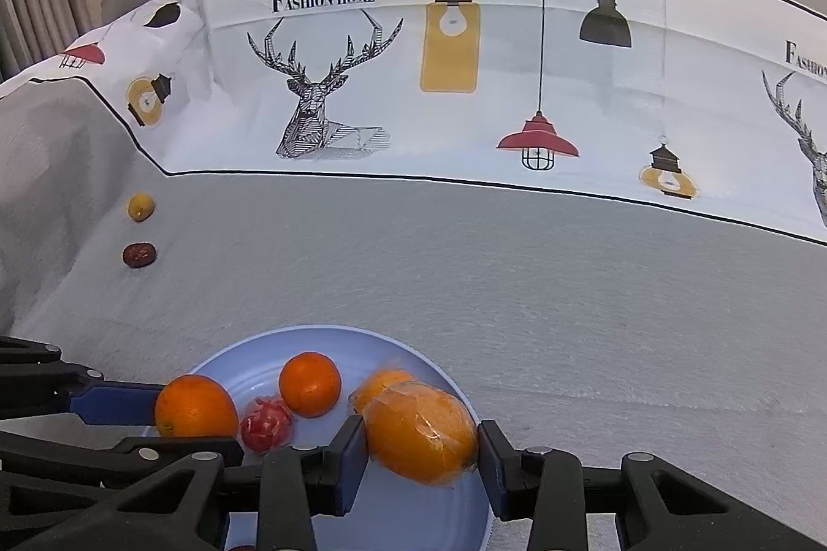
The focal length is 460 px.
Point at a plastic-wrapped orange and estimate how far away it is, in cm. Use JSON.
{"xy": [419, 429], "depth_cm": 13.1}
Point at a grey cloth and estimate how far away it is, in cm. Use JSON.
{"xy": [605, 329], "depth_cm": 29.6}
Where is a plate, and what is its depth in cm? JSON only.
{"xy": [398, 515], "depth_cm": 22.3}
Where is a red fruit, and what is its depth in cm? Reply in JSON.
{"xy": [268, 423], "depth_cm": 23.6}
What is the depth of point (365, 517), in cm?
22.3
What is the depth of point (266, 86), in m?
0.49
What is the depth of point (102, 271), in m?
0.36
